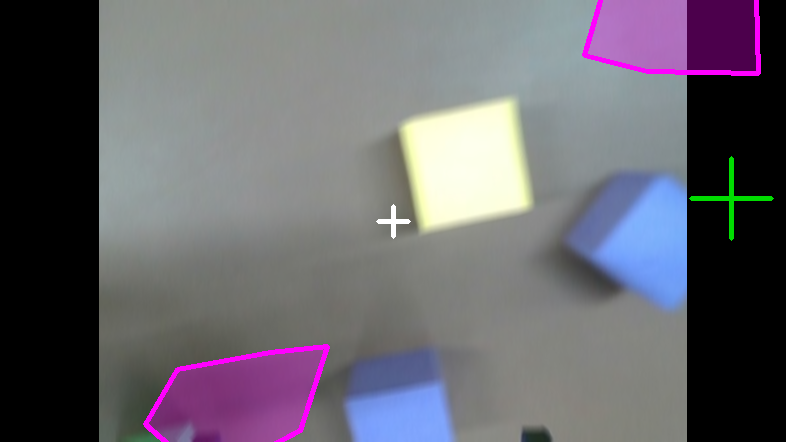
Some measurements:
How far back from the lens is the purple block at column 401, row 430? Roughly 0.309 metres
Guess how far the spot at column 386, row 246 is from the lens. Roughly 0.353 metres
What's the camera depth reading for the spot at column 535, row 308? Roughly 0.359 metres
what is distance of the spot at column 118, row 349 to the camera Roughly 0.362 metres
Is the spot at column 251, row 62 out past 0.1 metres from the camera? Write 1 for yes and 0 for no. 1
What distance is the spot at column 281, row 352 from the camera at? Roughly 0.364 metres
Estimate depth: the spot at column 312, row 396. Roughly 0.369 metres
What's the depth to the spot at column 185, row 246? Roughly 0.354 metres
